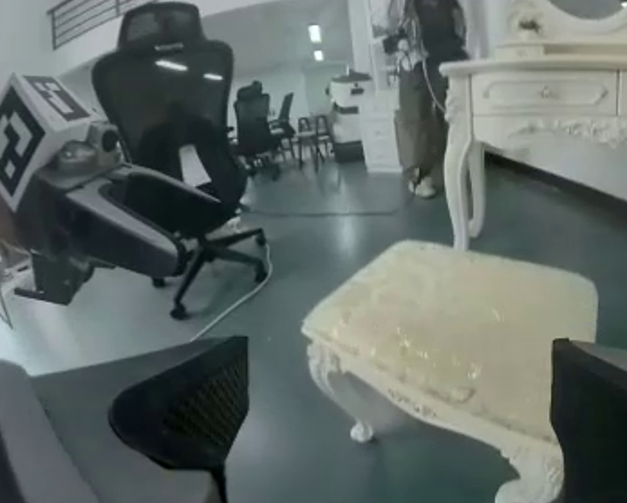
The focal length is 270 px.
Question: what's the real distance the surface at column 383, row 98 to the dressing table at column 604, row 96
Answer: approx. 2.00 m

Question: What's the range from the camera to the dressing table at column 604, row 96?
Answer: approx. 0.35 m

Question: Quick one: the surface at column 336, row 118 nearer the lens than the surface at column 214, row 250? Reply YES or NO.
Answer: NO

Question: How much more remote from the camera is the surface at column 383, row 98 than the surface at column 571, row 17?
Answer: approx. 1.65 m

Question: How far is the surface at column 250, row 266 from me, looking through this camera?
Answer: approx. 1.45 m

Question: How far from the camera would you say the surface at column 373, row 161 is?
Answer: approx. 2.48 m

